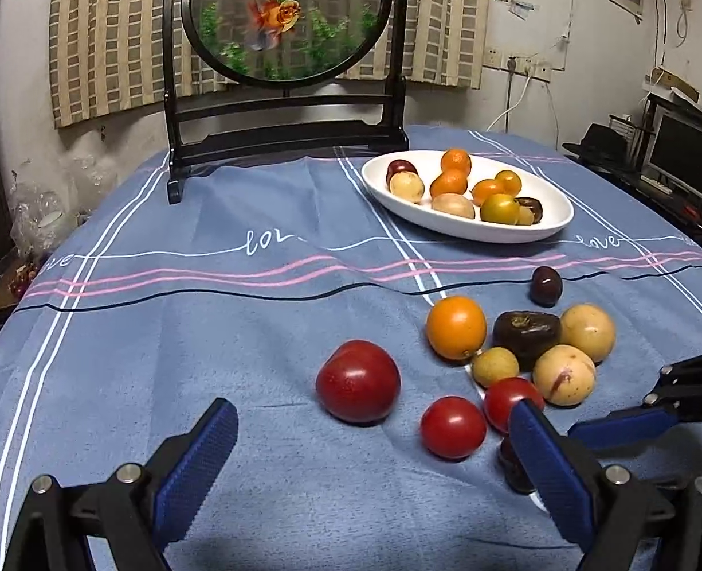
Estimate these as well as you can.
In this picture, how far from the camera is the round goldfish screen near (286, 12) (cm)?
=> 37.9
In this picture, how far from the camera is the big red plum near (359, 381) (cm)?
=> 15.7
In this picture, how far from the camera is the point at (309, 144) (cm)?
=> 50.3
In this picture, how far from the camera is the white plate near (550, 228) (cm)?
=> 29.1
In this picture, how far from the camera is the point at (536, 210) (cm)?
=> 34.8
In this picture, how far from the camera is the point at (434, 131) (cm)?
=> 67.0
